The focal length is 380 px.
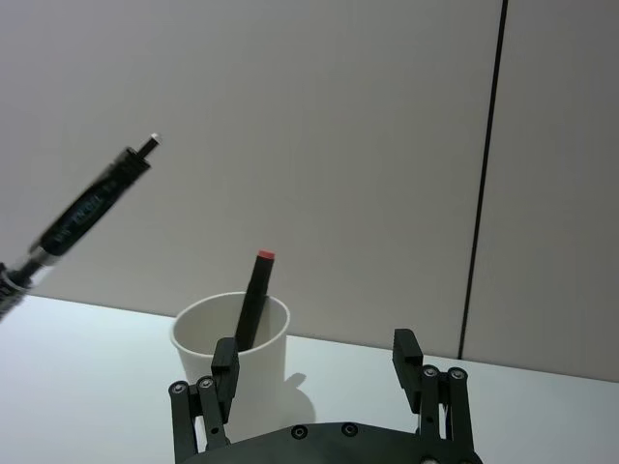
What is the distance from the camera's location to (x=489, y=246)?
13.94 inches

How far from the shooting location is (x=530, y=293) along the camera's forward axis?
35.8 cm

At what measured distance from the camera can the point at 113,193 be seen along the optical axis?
0.14 meters

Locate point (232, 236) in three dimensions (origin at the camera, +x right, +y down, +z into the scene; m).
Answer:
(-0.085, 0.005, 0.432)

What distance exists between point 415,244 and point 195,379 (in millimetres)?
234

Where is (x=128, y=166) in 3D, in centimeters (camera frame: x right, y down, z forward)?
(-6.8, -2.5, 14.5)

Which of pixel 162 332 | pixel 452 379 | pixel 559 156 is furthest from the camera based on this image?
pixel 162 332

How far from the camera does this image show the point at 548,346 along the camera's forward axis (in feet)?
1.22

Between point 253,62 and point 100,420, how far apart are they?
1.211ft

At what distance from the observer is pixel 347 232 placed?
0.39 meters

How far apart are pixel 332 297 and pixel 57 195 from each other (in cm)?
37.2

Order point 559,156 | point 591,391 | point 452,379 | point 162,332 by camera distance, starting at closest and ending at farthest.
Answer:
point 452,379
point 559,156
point 591,391
point 162,332

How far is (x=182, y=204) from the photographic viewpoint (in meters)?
0.44

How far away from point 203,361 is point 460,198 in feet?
0.84

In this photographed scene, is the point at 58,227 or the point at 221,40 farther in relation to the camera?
the point at 221,40

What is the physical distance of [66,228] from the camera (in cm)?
14.1

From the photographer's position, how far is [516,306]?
14.44 inches

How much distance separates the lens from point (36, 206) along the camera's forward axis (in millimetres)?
499

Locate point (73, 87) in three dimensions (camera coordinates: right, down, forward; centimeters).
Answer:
(-26.2, -16.2, 42.1)

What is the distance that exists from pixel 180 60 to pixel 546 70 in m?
0.33

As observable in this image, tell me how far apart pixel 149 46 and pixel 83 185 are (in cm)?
19.3

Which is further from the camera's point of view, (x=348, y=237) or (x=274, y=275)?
(x=274, y=275)

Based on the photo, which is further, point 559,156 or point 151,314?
point 151,314
